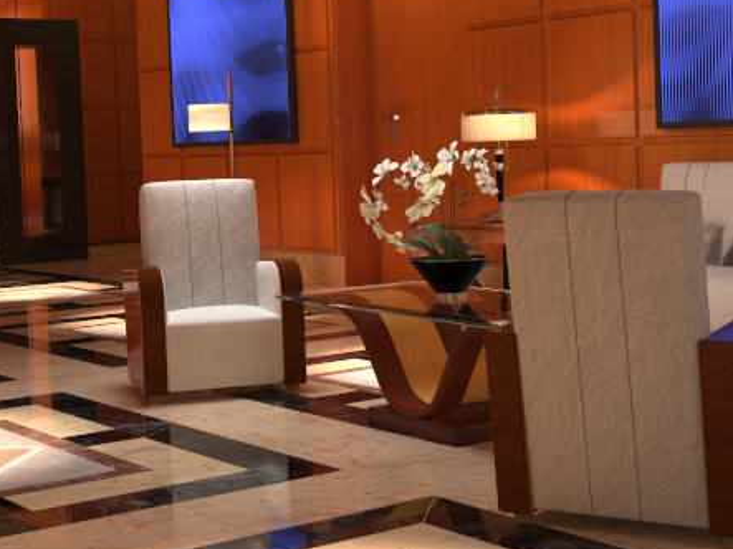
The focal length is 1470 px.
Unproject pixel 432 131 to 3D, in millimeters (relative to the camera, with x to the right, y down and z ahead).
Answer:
(492, -1065, 10867)

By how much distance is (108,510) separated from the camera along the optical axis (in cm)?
461

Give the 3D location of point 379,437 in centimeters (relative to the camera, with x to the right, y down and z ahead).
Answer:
(5, 62, 558)

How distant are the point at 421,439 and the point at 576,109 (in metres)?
4.09

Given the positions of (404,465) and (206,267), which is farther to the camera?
(206,267)

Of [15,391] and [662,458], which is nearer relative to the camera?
[662,458]

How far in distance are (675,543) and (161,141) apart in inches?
397

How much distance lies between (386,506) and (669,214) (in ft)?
4.42

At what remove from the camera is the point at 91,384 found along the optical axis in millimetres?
7092

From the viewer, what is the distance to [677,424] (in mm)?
3917

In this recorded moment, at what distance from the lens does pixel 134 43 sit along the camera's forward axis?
17655mm

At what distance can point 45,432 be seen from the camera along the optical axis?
5.92 m

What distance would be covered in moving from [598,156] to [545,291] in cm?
509

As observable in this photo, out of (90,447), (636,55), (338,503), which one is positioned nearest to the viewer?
(338,503)

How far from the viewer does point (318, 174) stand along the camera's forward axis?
37.6ft

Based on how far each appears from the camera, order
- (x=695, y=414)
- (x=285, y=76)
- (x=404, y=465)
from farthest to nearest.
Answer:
(x=285, y=76), (x=404, y=465), (x=695, y=414)

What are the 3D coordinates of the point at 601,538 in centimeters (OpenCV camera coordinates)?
(65, 73, 409)

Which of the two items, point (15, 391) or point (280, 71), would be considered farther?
point (280, 71)

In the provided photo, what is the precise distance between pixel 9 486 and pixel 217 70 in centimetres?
791

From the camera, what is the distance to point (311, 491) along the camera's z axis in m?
4.75

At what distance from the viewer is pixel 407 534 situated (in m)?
4.20

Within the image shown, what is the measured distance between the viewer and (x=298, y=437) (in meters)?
5.64

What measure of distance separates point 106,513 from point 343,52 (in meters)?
7.14
